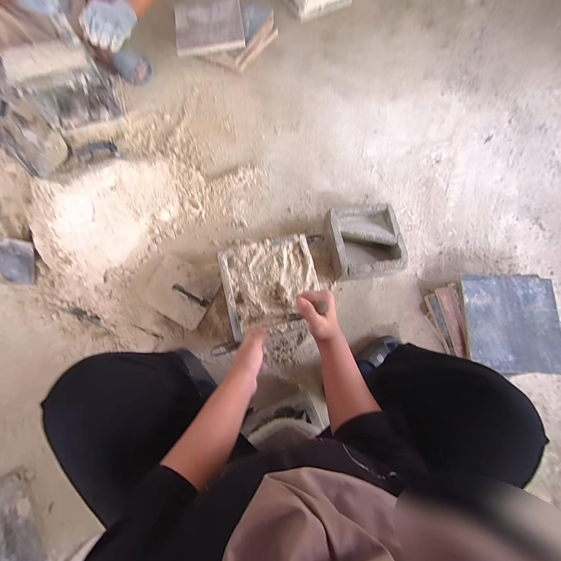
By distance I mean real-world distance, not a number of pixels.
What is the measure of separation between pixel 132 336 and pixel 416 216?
0.932m

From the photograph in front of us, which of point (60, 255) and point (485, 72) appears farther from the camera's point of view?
point (485, 72)

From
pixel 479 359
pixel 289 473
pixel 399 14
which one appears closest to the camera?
pixel 289 473

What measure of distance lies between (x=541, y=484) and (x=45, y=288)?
147.4 centimetres

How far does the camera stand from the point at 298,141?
2.853ft

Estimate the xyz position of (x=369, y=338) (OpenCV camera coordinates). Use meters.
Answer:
(0.259, 0.169, 0.740)

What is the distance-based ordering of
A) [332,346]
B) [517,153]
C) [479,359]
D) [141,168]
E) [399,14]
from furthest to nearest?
[399,14] → [517,153] → [141,168] → [479,359] → [332,346]

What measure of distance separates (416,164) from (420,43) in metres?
0.497

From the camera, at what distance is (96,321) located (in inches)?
28.36

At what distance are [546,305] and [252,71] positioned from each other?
3.902 ft

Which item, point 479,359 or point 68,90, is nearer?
point 479,359

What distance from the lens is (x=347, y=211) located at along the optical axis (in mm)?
731

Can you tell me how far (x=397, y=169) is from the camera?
0.845 m

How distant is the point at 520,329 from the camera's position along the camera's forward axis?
663 millimetres

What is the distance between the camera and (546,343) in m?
0.655

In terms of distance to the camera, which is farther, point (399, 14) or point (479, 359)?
point (399, 14)

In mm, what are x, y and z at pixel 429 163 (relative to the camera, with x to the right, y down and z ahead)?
(495, -389, 844)

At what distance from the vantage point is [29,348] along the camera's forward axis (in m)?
0.725

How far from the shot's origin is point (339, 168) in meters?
0.856

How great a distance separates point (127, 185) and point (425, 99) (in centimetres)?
101.7

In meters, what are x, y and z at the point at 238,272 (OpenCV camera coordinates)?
(-0.108, -0.021, 0.655)

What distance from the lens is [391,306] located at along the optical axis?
0.771 metres

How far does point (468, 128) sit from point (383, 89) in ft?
1.053
